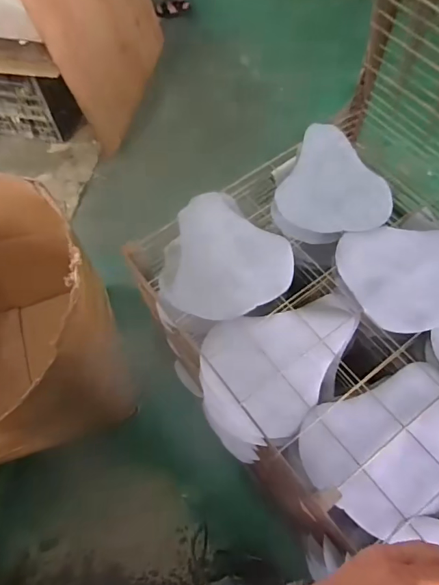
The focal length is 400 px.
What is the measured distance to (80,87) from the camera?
2163mm

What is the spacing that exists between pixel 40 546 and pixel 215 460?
67.2 cm

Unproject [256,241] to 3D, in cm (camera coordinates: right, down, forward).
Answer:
(7.5, -9.9, 81.8)

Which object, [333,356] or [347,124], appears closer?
[333,356]

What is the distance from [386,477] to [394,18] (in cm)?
87.7

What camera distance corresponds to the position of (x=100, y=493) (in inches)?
56.80

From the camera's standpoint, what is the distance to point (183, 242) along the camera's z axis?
0.817m

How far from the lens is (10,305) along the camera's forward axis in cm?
189.1

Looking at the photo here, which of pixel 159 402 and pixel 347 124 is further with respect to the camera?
pixel 159 402

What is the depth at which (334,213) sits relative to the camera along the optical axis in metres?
0.867

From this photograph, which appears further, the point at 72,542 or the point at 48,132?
the point at 48,132

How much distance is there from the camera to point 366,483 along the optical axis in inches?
24.78

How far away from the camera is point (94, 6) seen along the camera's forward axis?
2.128m

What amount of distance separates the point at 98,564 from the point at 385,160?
5.144 ft

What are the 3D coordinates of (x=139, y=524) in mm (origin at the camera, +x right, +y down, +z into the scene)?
(-292, 852, 1405)

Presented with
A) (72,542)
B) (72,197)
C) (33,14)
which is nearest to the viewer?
(72,542)

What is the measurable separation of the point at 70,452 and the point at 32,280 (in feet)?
2.872

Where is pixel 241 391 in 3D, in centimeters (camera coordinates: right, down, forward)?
(4.0, 18.1, 70.7)

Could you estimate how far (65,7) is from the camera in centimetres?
189.8

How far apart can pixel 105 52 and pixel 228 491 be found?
235.4cm

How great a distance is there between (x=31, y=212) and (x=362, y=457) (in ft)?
5.702

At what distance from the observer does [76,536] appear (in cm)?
136.2

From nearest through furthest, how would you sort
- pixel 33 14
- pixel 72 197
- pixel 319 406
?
pixel 319 406, pixel 33 14, pixel 72 197
